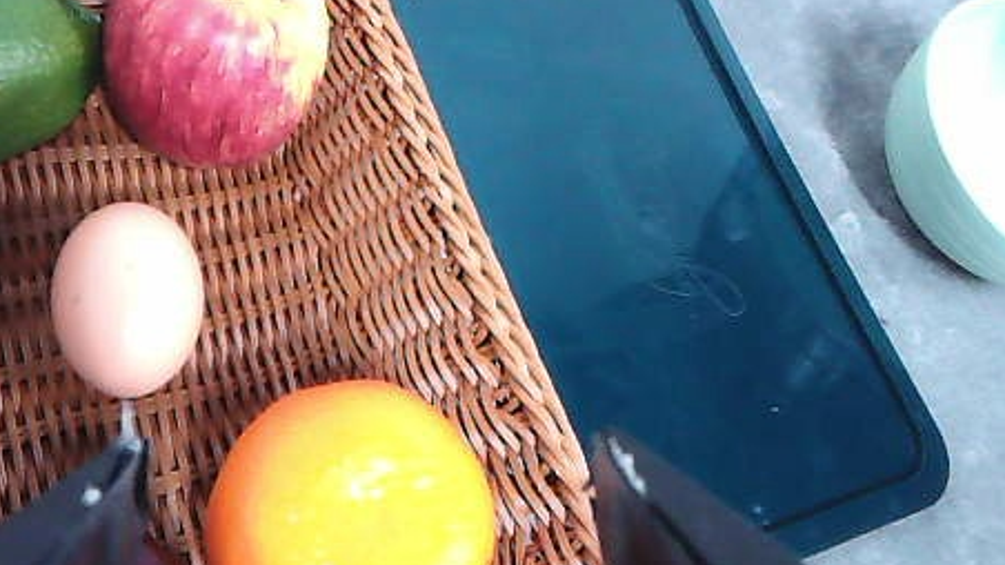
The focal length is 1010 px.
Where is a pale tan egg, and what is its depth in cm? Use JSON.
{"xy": [125, 288], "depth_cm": 28.3}
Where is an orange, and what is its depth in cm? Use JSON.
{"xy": [347, 528], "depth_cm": 25.3}
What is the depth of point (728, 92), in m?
0.459
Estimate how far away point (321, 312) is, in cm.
34.3
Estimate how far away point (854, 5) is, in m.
0.520
